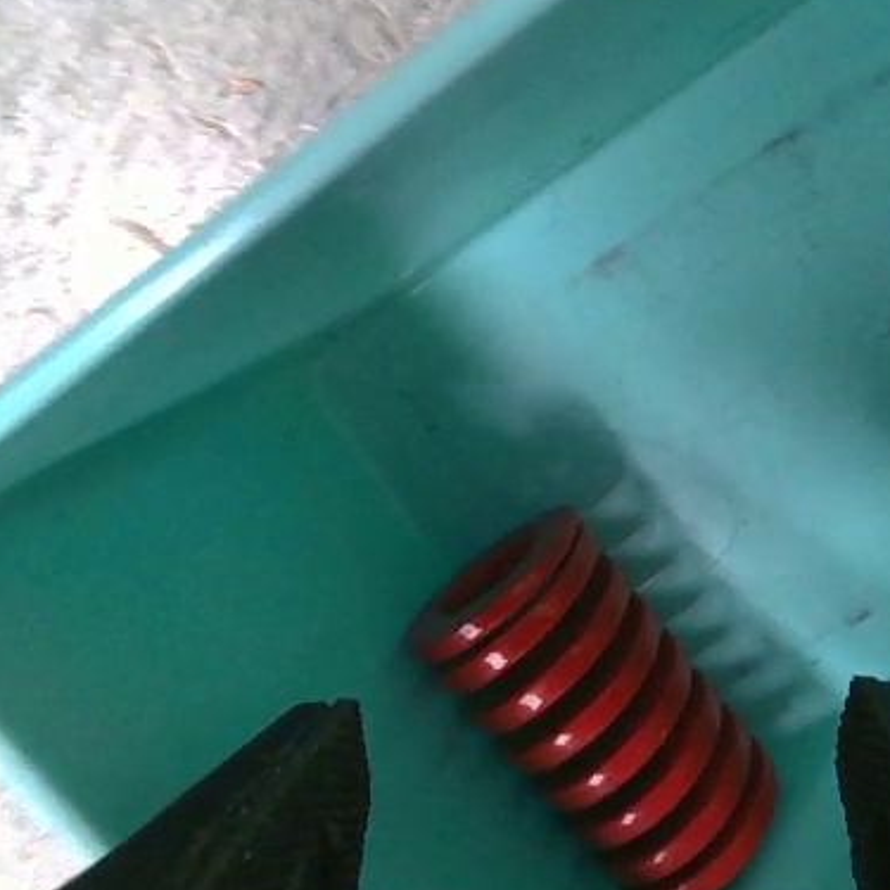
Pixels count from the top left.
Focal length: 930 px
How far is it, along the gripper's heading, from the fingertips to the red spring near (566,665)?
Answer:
approx. 19 mm
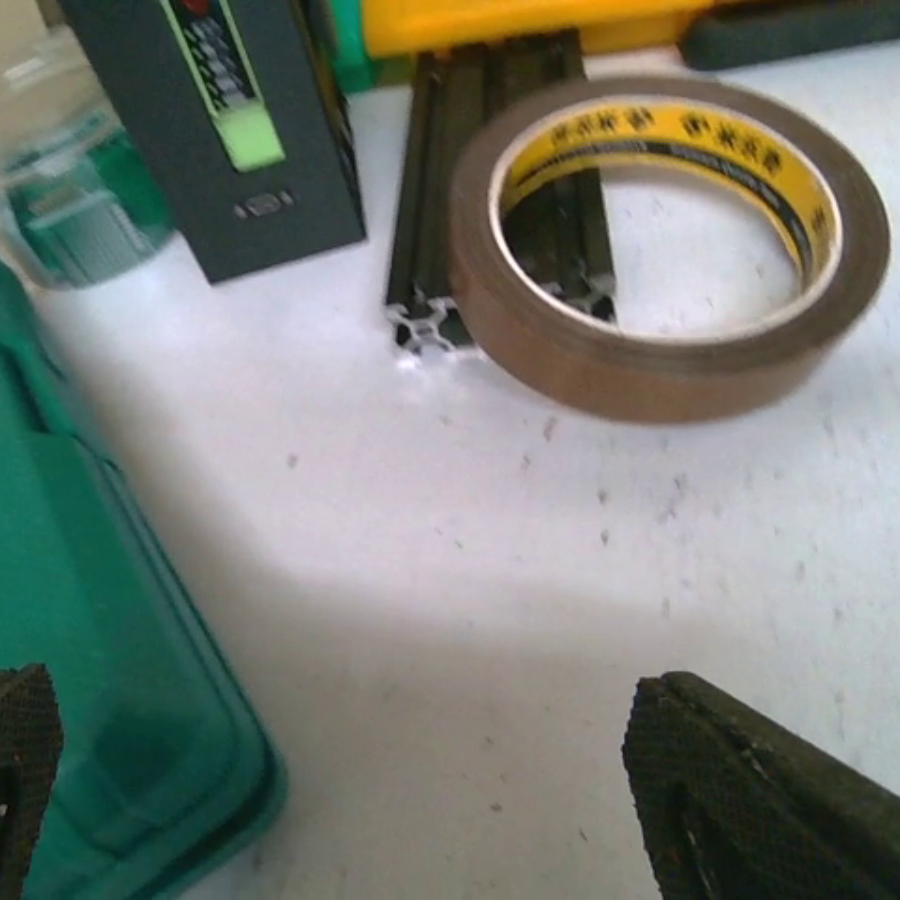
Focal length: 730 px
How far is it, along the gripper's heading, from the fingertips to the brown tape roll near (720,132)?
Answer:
approx. 132 mm
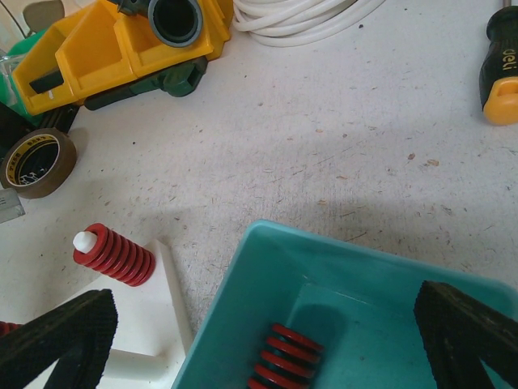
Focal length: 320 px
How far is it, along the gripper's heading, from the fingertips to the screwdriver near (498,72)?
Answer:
approx. 135 mm
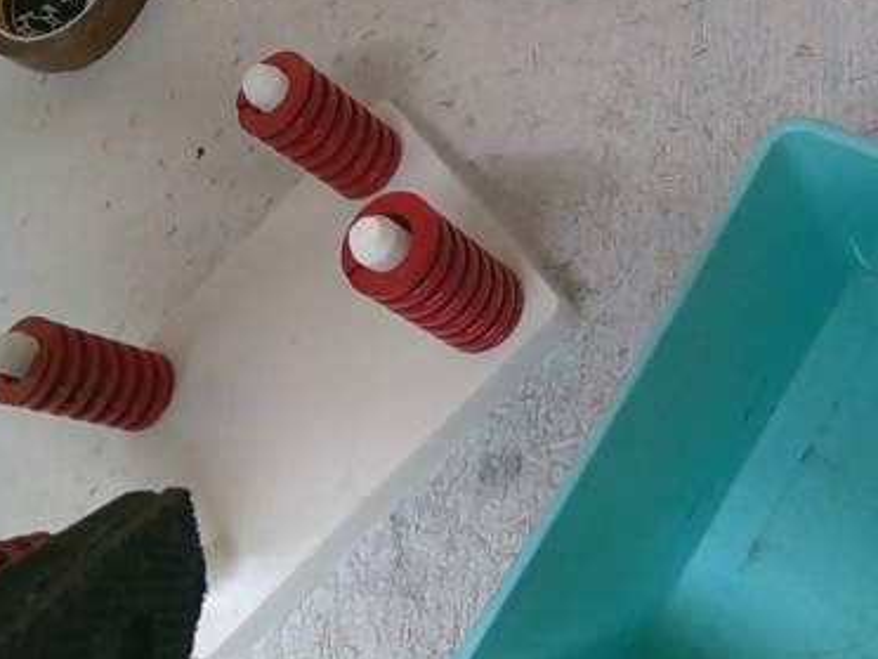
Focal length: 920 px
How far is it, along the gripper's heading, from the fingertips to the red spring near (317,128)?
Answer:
approx. 200 mm
